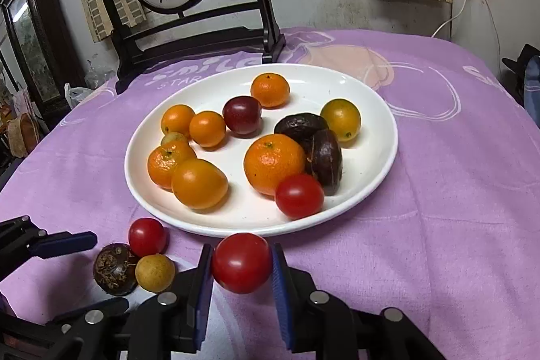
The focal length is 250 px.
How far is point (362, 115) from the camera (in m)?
0.222
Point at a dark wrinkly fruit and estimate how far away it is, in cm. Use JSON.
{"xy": [326, 161], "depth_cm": 15.5}
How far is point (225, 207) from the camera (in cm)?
18.9
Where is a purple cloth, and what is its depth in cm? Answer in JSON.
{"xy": [442, 237], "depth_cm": 13.0}
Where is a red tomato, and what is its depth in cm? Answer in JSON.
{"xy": [241, 260], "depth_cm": 10.5}
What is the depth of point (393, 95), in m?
0.246
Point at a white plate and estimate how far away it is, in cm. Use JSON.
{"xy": [248, 211], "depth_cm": 18.2}
